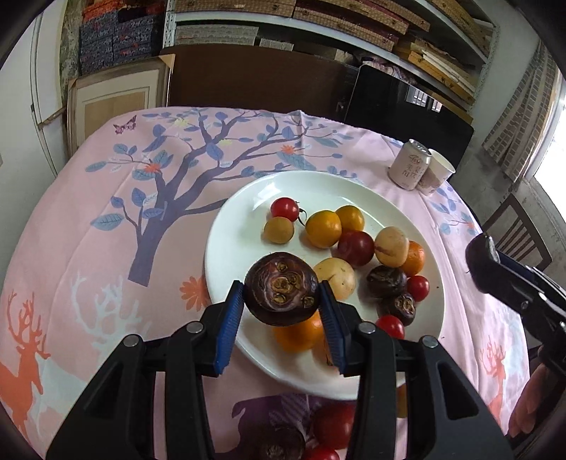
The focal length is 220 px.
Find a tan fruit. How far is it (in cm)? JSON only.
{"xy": [335, 270], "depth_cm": 17.4}
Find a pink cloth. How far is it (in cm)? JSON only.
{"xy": [107, 261], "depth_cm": 16.8}
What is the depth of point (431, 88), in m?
0.874
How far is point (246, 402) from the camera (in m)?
0.129
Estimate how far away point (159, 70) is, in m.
0.659
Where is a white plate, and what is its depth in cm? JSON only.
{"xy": [234, 245], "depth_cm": 19.8}
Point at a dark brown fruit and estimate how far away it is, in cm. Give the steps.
Location: (282, 285)
Edge pixels: (281, 252), (281, 326)
Apparent span = 326 - 252 = 74 px
True span ≈ 4.1 cm
Depth = focal length × true span / apparent span = 220 × 4.1 / 74 = 12.2 cm
